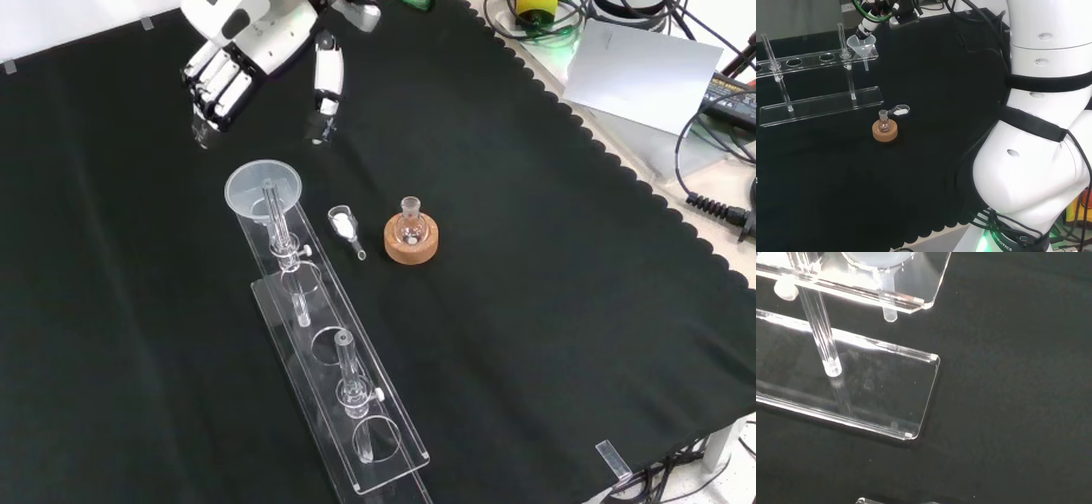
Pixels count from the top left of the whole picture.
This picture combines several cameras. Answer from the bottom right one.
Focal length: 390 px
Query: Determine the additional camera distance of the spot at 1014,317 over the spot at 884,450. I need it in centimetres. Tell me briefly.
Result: The spot at 1014,317 is 8.5 centimetres farther back.
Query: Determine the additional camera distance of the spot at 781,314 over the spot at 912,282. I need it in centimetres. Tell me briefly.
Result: The spot at 781,314 is 21.0 centimetres farther back.
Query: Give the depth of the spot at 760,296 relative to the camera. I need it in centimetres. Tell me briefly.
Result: I'd say 44.1 centimetres.
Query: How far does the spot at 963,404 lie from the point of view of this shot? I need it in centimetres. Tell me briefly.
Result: Maybe 38.9 centimetres.
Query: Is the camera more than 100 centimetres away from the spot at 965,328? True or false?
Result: False.
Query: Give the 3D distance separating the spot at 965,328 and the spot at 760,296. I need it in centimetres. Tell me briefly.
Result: About 23.0 centimetres.
